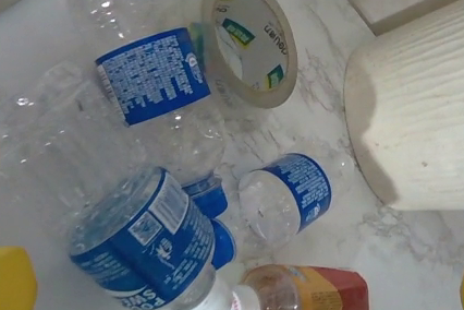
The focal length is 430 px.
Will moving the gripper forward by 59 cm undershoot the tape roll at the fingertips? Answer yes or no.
No.
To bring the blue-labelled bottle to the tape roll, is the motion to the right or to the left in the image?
Right.
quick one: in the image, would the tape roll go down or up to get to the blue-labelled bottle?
Down.
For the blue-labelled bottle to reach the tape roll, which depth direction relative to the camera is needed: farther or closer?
Farther.
